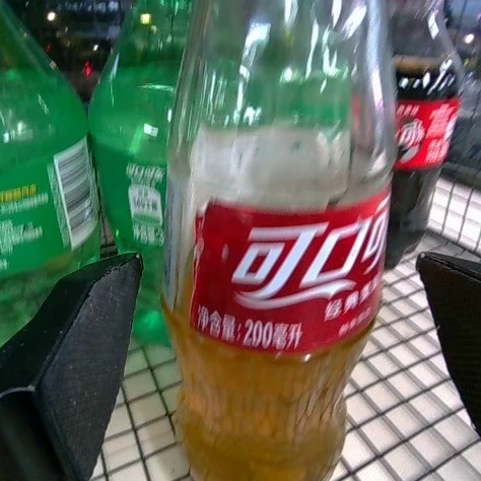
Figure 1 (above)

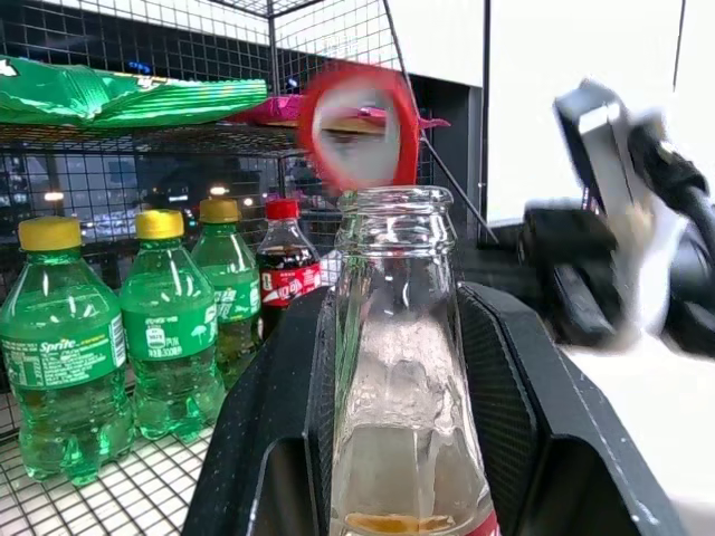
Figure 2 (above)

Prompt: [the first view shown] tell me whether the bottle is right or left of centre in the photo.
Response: left

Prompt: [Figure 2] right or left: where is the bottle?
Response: left

